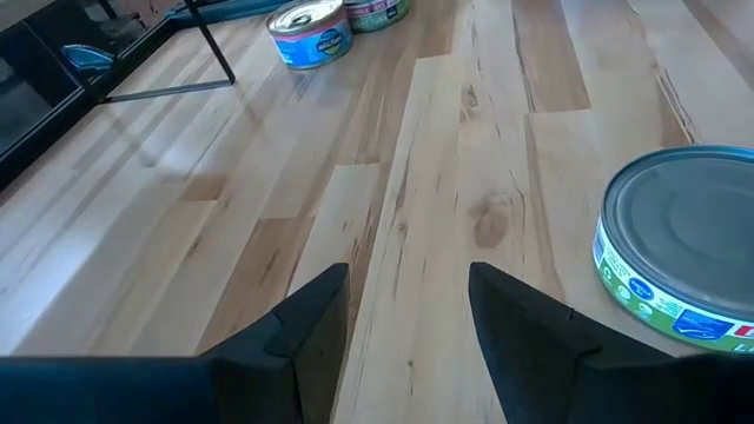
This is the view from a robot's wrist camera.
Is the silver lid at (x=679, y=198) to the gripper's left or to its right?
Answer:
It's right for the silver lid at (x=679, y=198).
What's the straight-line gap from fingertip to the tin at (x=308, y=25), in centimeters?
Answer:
33.7 cm from the fingertips.
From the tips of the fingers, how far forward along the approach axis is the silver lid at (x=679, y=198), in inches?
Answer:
The silver lid at (x=679, y=198) is 2.2 in ahead.
